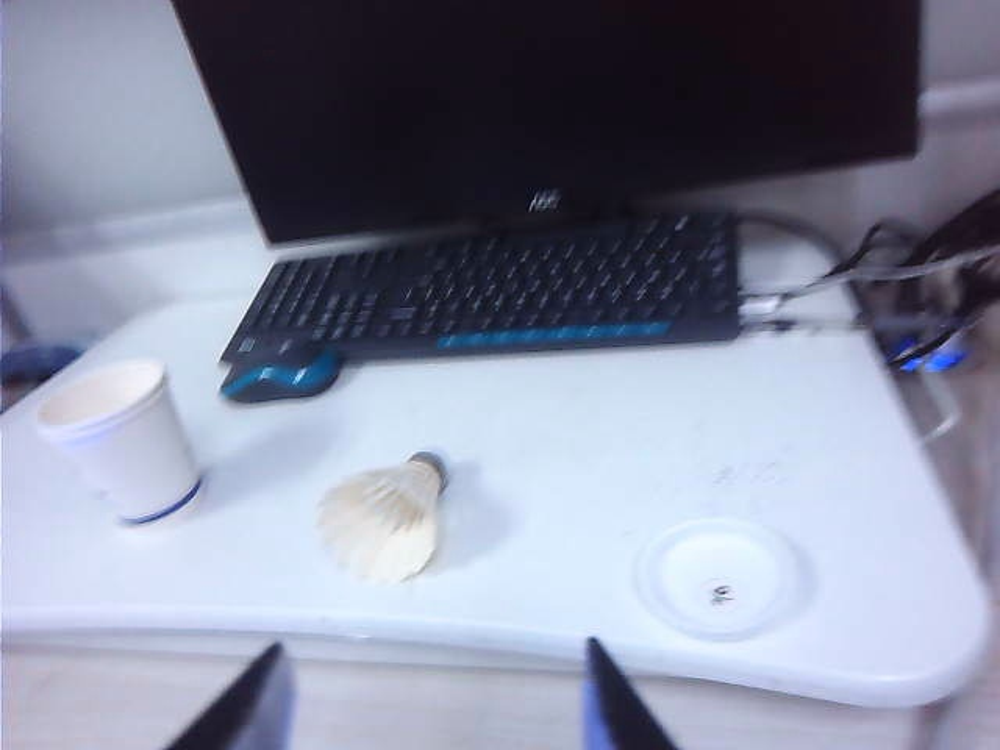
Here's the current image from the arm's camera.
Input: L/R offset to the cup at (113,421) from the tips in millimeters?
Output: Looks like 216mm to the left.
Input: What distance separates the cup at (113,421) from the camera in millimeters?
Output: Around 397mm.
